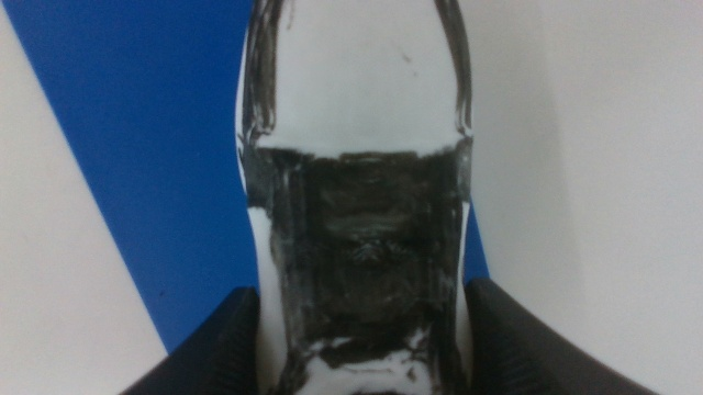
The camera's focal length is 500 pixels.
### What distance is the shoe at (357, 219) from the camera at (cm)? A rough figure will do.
9 centimeters.

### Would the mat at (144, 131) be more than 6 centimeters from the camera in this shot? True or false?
True.

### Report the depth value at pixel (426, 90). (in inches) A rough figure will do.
4 inches.

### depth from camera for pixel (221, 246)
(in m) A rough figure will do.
0.14 meters.

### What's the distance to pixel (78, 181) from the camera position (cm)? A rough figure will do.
13 centimeters.

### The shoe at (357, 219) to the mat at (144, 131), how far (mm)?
72 millimeters.

